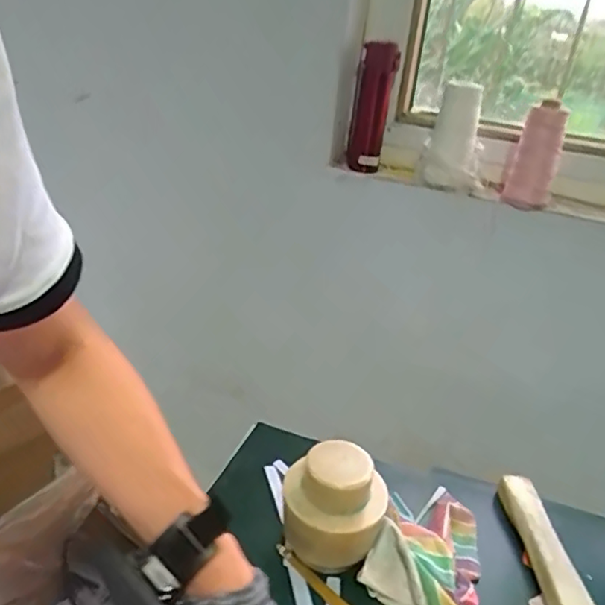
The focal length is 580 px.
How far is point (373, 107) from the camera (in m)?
0.98
